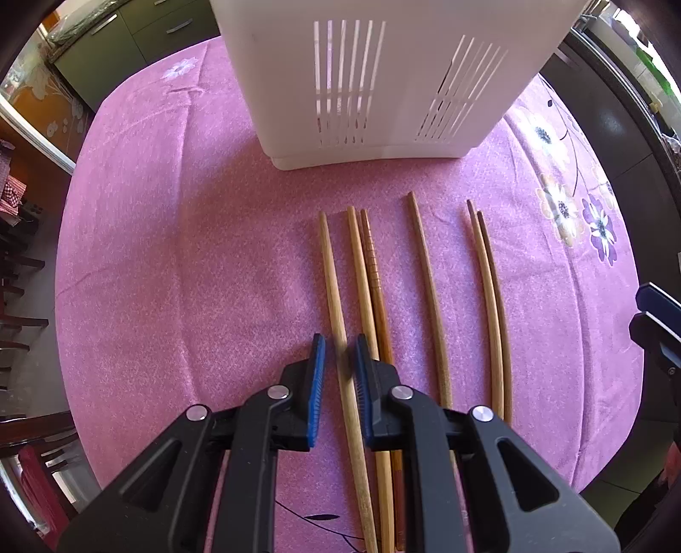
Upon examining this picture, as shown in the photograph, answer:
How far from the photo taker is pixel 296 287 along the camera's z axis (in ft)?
0.436

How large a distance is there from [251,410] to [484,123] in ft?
0.562

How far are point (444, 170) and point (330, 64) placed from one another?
0.106 meters

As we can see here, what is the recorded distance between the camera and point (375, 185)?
5.73 inches

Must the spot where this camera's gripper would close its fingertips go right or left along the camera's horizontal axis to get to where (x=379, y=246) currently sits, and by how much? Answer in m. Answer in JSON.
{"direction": "right", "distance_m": 0.022}

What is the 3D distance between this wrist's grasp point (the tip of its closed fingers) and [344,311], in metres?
0.019

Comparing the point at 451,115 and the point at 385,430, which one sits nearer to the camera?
the point at 385,430

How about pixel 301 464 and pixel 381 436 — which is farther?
pixel 301 464

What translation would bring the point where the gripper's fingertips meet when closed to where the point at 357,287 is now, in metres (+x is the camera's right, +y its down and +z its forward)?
(0.010, -0.031, 0.003)

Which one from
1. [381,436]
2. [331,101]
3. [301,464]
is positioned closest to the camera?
[381,436]

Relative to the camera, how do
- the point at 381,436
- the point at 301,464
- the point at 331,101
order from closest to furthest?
1. the point at 381,436
2. the point at 331,101
3. the point at 301,464

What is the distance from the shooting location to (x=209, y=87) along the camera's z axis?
0.529ft

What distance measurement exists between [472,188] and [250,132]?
0.153 metres

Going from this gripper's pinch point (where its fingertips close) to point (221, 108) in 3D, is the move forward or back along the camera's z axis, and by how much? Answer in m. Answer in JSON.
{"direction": "forward", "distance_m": 0.025}

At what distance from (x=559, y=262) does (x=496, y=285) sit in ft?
0.233

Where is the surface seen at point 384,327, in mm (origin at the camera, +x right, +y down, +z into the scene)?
(23, 25, 130)

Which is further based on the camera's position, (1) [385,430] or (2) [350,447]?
(2) [350,447]

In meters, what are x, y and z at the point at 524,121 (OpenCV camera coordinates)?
(0.177, -0.150, 0.167)

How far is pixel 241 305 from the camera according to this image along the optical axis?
5.15 inches

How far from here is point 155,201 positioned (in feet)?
0.460

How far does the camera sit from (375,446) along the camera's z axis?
6.6 cm

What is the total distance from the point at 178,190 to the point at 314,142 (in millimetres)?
96

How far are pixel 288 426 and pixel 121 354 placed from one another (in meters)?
0.137

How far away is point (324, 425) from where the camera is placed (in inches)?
4.76

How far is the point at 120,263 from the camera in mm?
132

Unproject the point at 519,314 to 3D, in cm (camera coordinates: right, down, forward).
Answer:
(11.3, 2.2, 13.5)

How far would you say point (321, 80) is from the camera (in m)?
0.079
